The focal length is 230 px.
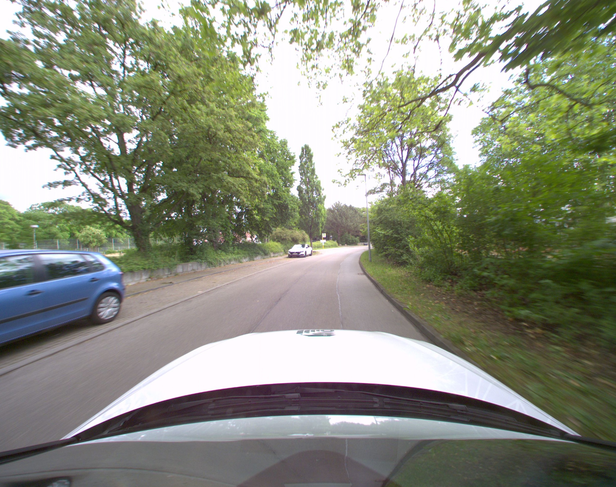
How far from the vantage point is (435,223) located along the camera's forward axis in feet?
27.6

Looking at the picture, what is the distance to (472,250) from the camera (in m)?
7.00

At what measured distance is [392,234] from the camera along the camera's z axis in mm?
13804

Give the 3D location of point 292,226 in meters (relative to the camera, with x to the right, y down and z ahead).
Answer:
(-3.74, -2.89, 43.64)

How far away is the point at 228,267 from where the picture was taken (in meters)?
14.5

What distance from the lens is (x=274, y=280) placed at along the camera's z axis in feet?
31.7

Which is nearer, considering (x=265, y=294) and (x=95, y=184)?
(x=265, y=294)

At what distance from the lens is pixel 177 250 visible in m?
13.7

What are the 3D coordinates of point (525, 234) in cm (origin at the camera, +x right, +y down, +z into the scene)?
(407, -15, 441)

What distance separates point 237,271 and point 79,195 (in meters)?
7.05

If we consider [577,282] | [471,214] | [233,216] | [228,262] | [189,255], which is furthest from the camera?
[233,216]

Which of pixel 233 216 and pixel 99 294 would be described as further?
pixel 233 216

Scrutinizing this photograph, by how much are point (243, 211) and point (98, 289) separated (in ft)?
65.2

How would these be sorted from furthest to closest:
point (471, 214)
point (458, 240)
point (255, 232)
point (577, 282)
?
point (255, 232)
point (458, 240)
point (471, 214)
point (577, 282)

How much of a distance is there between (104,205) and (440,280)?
12534 mm

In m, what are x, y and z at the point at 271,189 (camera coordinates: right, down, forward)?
(-2.20, -2.76, 12.29)

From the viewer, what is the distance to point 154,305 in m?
5.71

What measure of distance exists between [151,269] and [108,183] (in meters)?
3.62

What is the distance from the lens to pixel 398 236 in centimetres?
1303

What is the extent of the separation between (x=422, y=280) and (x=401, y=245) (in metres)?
4.58

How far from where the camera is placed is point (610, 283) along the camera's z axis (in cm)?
313

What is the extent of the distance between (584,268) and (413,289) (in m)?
3.21
